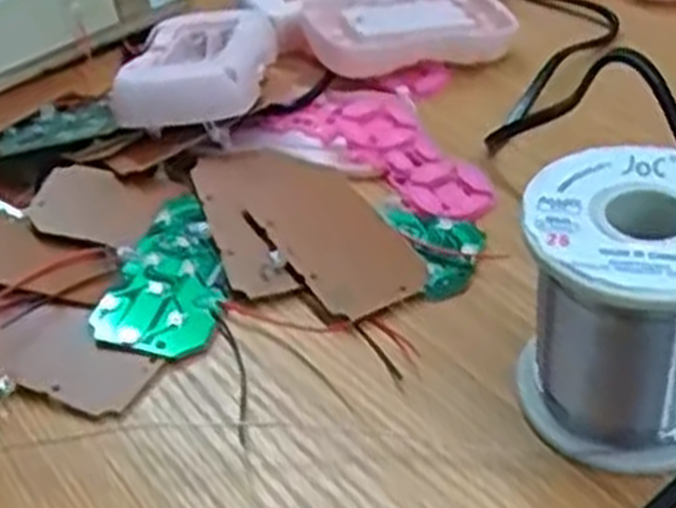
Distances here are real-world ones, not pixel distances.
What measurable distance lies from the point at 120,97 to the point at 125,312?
4.01 inches

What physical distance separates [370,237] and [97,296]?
0.091 m

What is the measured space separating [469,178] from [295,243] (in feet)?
0.228

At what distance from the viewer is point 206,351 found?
1.085 feet

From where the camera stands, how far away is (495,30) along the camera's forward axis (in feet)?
1.509

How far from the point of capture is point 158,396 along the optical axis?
12.63 inches

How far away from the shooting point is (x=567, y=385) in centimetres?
29.0

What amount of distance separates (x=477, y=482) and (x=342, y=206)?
12.7 cm

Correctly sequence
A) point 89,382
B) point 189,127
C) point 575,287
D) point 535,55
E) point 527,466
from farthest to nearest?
point 535,55 > point 189,127 > point 89,382 > point 527,466 > point 575,287

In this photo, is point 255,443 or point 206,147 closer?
point 255,443

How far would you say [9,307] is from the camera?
0.342 meters

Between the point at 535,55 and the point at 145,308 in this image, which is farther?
the point at 535,55

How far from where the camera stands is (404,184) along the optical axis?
38.3 cm

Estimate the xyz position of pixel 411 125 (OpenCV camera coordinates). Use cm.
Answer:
(2.8, -4.9, 40.5)

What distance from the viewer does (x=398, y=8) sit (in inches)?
18.37

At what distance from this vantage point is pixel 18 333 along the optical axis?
1.102 feet

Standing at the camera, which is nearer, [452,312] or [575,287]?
[575,287]

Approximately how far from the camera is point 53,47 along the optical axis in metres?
0.479

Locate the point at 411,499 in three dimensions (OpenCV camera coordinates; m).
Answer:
(0.020, 0.065, 0.281)

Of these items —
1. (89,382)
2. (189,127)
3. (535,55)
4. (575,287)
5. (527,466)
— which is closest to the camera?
(575,287)

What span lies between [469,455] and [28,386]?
13.3 cm

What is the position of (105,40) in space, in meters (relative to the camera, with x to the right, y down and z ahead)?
(-0.107, -0.098, 0.492)

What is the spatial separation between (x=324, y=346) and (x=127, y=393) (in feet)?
0.196
